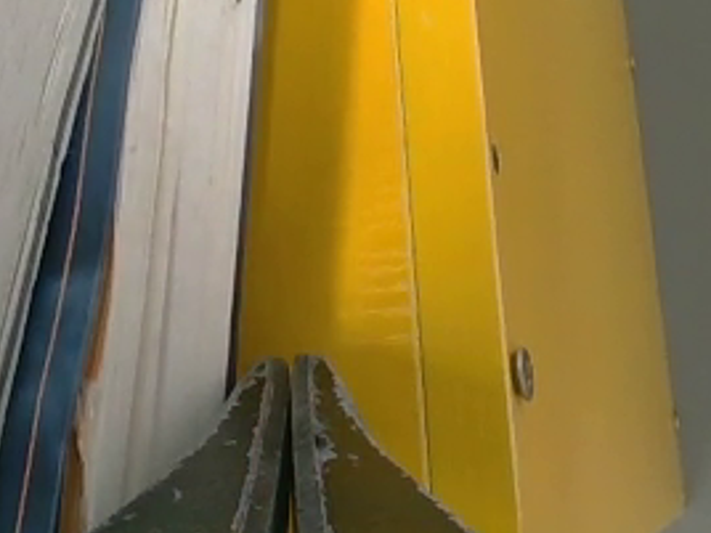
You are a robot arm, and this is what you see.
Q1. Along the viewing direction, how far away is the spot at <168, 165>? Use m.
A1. 0.141 m

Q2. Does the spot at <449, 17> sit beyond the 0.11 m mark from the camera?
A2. yes

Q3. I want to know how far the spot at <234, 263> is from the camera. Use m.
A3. 0.151 m

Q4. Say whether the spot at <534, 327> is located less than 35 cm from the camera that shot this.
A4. yes

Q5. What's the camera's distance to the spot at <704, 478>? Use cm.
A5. 45.7 cm

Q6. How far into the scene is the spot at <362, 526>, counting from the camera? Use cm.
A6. 8.7 cm

